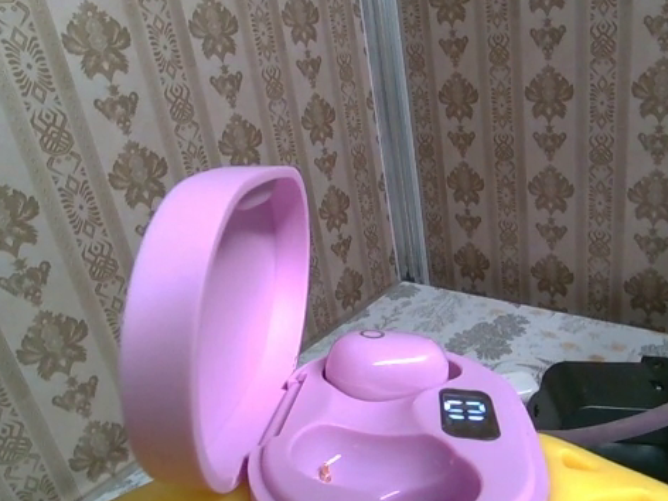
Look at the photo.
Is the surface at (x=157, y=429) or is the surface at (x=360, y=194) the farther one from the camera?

the surface at (x=360, y=194)

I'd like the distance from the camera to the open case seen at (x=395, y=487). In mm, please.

about 76 mm

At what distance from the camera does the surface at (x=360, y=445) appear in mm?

about 81 mm

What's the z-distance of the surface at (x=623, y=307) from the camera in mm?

about 753 mm

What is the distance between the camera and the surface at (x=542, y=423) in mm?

about 245 mm

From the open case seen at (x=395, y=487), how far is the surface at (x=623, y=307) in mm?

about 790 mm

